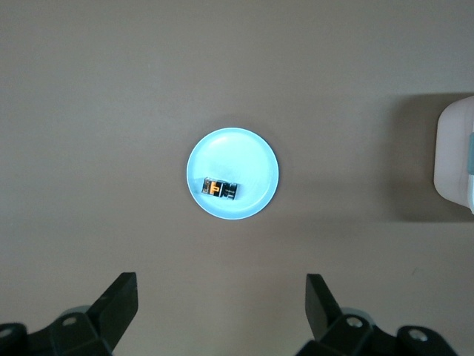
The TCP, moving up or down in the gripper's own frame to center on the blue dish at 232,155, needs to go 8cm up.
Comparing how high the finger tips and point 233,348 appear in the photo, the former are higher.
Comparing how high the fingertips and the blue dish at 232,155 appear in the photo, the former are lower.
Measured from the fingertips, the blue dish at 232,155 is 44cm away.
